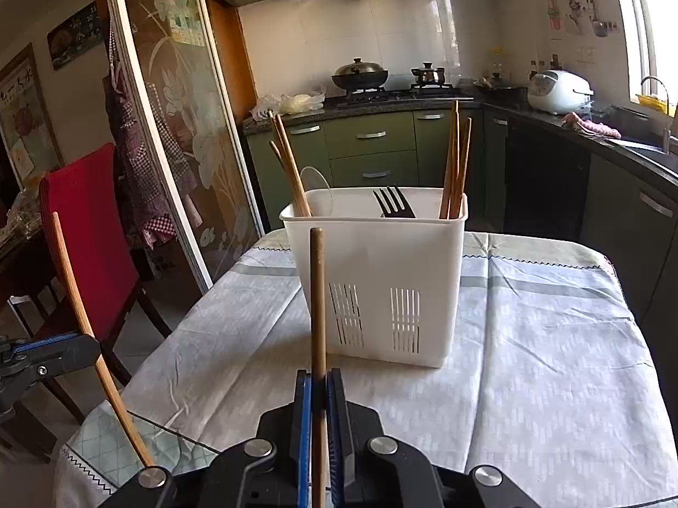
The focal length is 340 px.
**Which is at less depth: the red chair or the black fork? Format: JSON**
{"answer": "black fork"}

